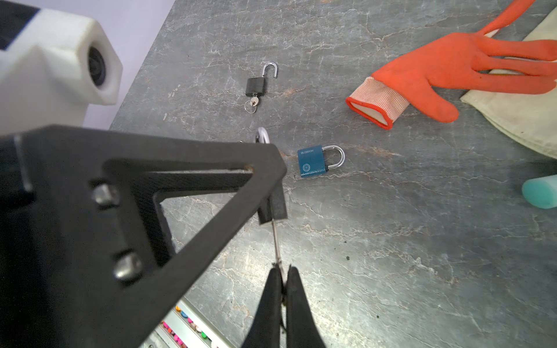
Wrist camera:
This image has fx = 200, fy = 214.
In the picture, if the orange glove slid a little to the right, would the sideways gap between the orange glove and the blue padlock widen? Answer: Yes.
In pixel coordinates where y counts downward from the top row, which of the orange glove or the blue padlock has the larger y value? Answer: The blue padlock.
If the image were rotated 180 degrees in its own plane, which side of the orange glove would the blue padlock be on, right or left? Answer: Right.
